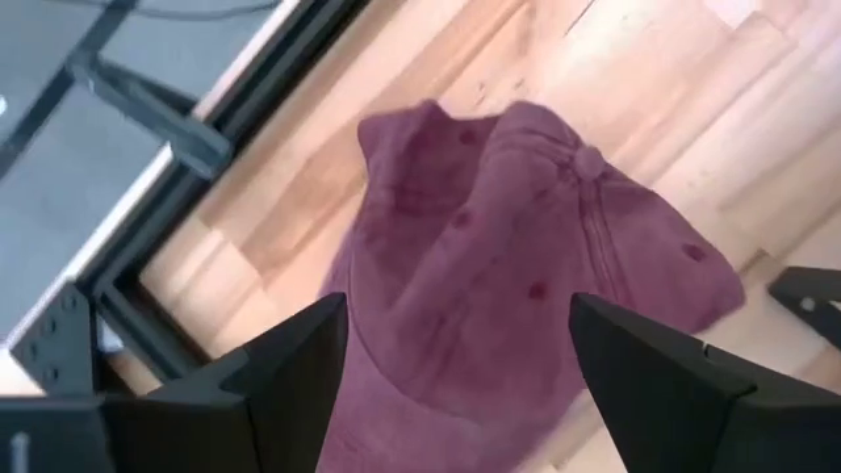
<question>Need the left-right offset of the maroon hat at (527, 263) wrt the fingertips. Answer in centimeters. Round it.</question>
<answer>Right: 4 centimeters</answer>
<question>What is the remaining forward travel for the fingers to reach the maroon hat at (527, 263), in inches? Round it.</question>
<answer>About 3 inches</answer>
